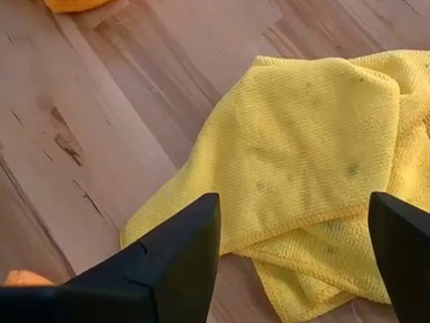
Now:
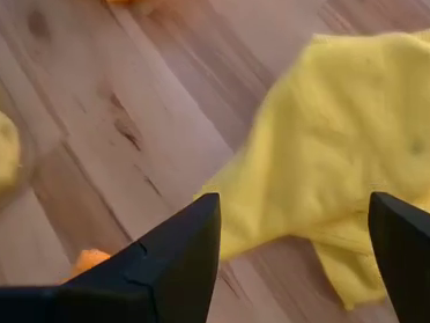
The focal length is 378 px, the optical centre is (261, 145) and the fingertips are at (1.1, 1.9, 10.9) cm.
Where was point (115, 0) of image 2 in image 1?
[59, 11]
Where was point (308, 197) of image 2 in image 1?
[248, 215]
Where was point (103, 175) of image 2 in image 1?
[39, 191]
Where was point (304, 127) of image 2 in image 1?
[246, 146]
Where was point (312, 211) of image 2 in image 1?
[253, 229]
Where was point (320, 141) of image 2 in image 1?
[261, 160]
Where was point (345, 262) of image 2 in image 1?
[284, 280]
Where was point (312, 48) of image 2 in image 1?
[255, 69]
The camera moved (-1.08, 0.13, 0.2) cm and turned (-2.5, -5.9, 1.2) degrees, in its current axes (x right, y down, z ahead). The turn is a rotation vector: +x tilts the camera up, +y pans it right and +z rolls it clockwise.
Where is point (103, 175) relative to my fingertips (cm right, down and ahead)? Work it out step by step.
Same point in image 1: (39, 191)
Lens distortion: small, but the parallax is too slight for a reliable depth
Depth ~ 26.5 cm
Right of the camera = (x - centre x) * depth / focal length = (103 - 261) * 26.5 / 378 = -11.1 cm
Down from the camera = (y - centre y) * depth / focal length = (175 - 145) * 26.5 / 378 = 2.1 cm
Offset = (right, down, depth) - fingertips = (-11.1, 2.1, 26.5) - (1.1, 1.9, 10.9) = (-12.2, 0.2, 15.6) cm
If I closed now, would that point be between the fingertips? no
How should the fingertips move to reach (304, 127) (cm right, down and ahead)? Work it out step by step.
Same point in image 1: (246, 146)
Lens distortion: small
With the camera's turn undone = (246, 146) rotated by (2.5, 5.9, -1.2) degrees = (285, 129)
Parallax in x = 285 - 304 = -19 px
Pixels from centre = 285 - 261 = 24 px
Depth = (focal length * move right - pixels from centre * move ahead) / parallax = (378 * (-1.08) - 24 * 0.2) / (-19) = (-408.24 - 4.8) / (-19) = -413.04 / (-19) = 21.7 cm
Right of the camera = (x - centre x) * depth / focal length = (304 - 261) * 21.7 / 378 = 2.5 cm
Down from the camera = (y - centre y) * depth / focal length = (127 - 145) * 21.7 / 378 = -1.0 cm
Offset = (right, down, depth) - fingertips = (2.5, -1.0, 21.7) - (1.1, 1.9, 10.9) = (1.4, -2.9, 10.8) cm
If I closed now, would that point be between the fingertips? no
